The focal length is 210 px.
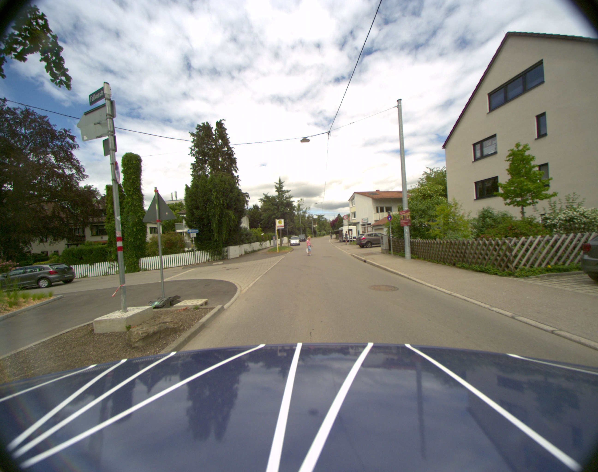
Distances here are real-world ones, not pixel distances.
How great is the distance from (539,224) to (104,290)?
18636mm

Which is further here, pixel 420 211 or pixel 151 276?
pixel 151 276

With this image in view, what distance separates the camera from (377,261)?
40.8 ft

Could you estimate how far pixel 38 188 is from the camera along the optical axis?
23327 mm

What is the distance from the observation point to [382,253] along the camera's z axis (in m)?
15.1

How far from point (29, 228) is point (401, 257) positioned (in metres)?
35.0

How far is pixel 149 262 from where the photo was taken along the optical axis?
53.8 feet

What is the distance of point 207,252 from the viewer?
18.1 meters

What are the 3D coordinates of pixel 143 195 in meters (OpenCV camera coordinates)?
(-12.28, -3.37, 16.48)

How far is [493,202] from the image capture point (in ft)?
46.4

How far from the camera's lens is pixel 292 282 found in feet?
26.4

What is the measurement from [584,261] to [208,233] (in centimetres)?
1966

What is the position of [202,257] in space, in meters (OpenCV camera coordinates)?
(-8.33, 1.60, 17.92)

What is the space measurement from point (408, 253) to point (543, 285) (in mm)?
5607

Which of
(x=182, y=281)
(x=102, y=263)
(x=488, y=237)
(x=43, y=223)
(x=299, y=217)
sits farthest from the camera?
(x=299, y=217)

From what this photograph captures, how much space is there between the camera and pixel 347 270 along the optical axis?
10.6m

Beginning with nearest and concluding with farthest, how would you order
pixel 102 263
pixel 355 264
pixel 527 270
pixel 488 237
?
1. pixel 527 270
2. pixel 488 237
3. pixel 355 264
4. pixel 102 263

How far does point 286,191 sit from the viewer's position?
81.0ft

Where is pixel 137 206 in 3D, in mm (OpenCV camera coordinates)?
(-12374, -2425, 15960)

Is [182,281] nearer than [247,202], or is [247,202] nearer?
[182,281]

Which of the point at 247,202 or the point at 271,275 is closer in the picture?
the point at 271,275

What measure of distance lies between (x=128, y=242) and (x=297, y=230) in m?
53.8

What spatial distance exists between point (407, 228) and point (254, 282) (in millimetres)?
8338
